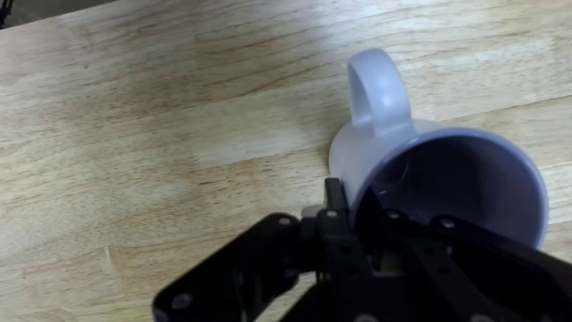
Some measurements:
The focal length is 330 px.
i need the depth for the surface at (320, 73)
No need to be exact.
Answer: Estimated at 25 centimetres.
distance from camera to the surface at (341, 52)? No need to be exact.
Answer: Approximately 25 centimetres.
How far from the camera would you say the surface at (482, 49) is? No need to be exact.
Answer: Somewhere near 24 centimetres.
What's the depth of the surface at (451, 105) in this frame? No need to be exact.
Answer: I'd estimate 25 centimetres.
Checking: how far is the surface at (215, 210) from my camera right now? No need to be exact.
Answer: Looks like 28 centimetres.
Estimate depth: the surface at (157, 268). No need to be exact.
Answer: Depth: 29 centimetres.
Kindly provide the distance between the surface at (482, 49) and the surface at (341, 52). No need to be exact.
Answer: It's about 10 centimetres.
